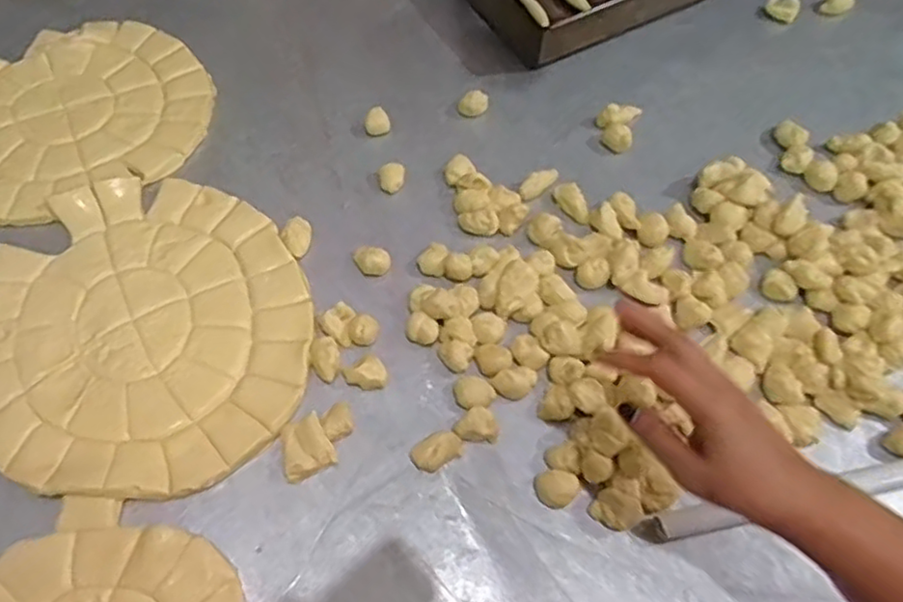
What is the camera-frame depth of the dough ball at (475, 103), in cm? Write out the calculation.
Opposite edges: (457, 104), (489, 104)
Actual size across the line of sight ~ 3.5 cm
Apparent size = 489 - 457 = 32 px
Focal length ~ 670 px
Distance = focal length * actual size / apparent size = 670 * 3.5 / 32 = 73.3 cm
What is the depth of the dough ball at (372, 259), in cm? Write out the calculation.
Opposite edges: (352, 259), (391, 259)
Actual size across the line of sight ~ 3.7 cm
Apparent size = 391 - 352 = 39 px
Distance = focal length * actual size / apparent size = 670 * 3.7 / 39 = 63.6 cm
